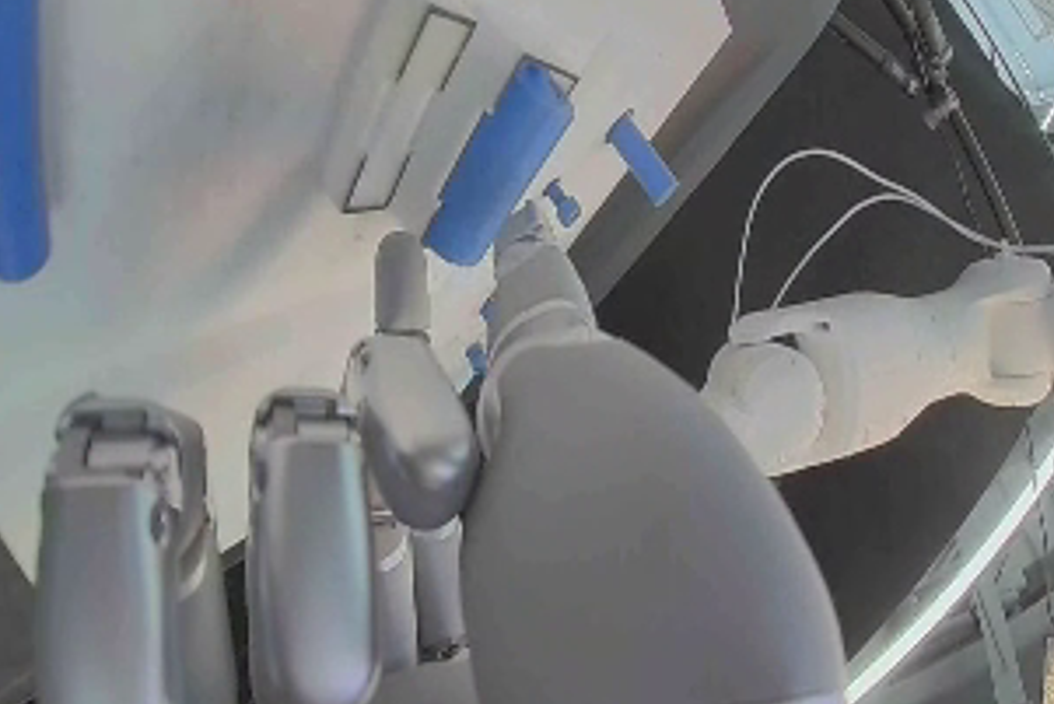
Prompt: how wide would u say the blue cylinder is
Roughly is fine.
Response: 1 inch.

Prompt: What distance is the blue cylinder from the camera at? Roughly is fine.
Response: 6 inches.

